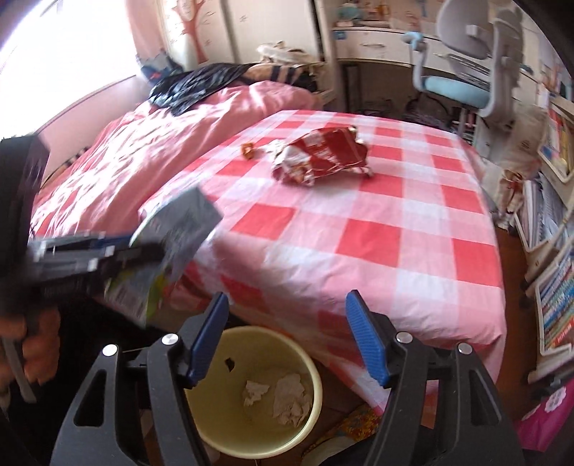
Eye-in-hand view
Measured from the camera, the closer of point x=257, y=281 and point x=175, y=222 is point x=175, y=222.
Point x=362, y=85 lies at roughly 51.1 inches from the camera.
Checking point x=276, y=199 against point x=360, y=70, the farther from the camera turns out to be point x=360, y=70.
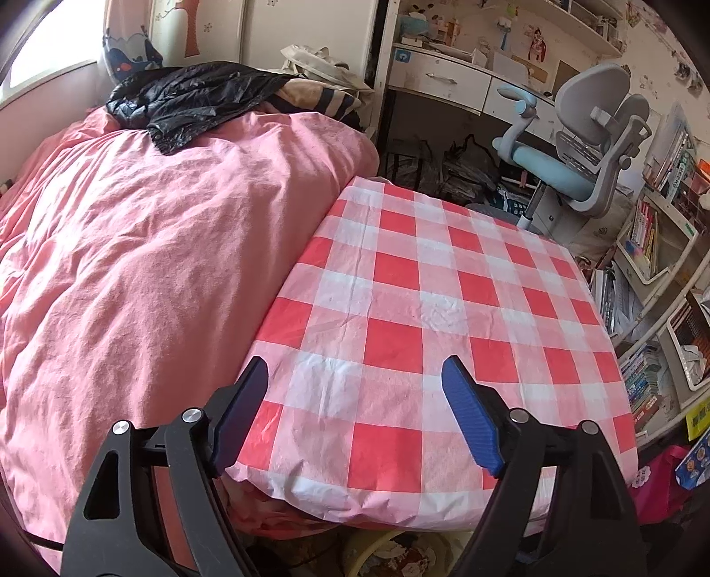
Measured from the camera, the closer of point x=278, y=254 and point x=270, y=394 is point x=270, y=394.
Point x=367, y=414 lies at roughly 7.8 inches from the camera.
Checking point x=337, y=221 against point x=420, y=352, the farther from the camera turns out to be point x=337, y=221.
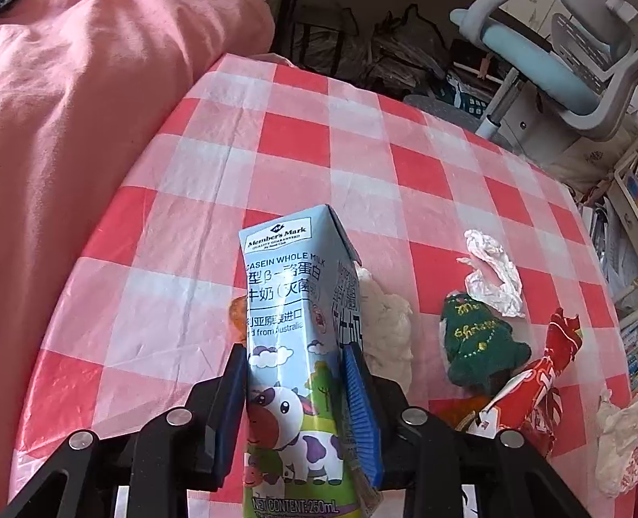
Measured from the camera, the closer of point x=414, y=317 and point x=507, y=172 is point x=414, y=317.
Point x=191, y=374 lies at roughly 5.4 inches from the camera.
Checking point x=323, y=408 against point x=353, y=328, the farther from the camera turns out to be point x=353, y=328.
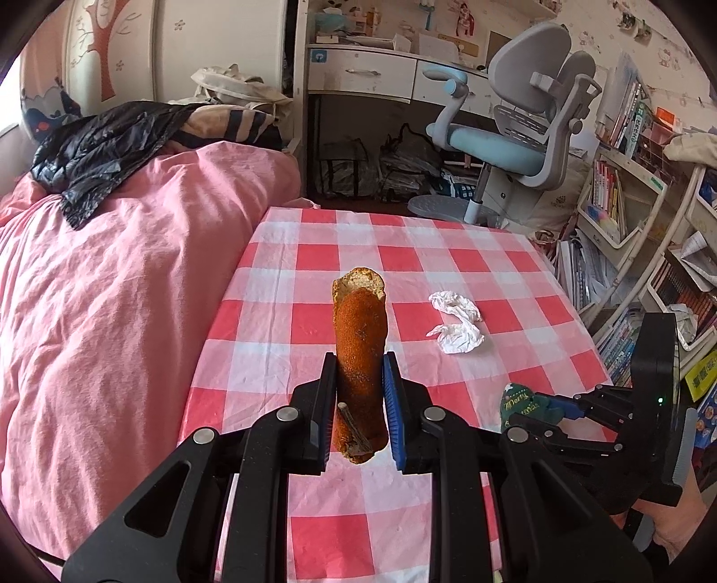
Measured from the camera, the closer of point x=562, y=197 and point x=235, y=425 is point x=235, y=425.
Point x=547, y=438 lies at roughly 5.7 inches from the camera.
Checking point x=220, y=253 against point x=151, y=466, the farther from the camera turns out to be point x=220, y=253.
